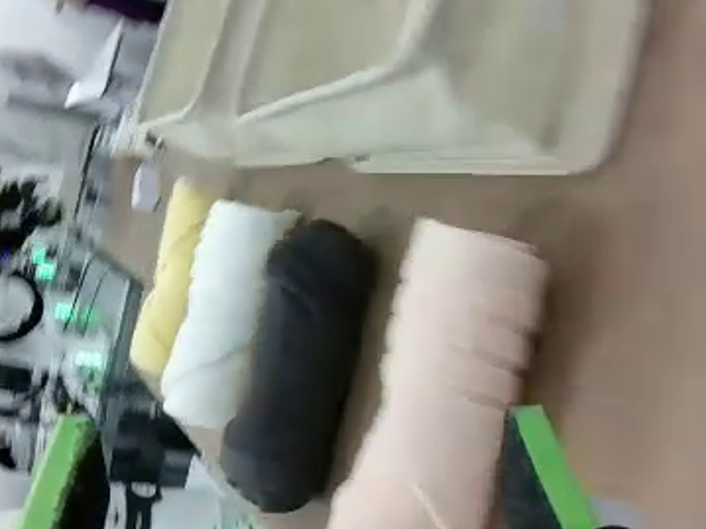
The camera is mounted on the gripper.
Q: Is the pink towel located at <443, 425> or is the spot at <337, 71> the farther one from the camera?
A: The spot at <337, 71>, by depth.
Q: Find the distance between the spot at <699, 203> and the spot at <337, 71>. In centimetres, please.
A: Somewhere around 34.0 cm.
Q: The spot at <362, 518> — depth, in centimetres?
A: It's 34.7 cm away.
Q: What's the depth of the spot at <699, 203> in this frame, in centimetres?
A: Looks like 30.1 cm.
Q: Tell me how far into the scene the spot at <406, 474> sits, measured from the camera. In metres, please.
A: The depth is 0.341 m.
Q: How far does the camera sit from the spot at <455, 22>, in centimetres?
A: I'd estimate 29.9 cm.
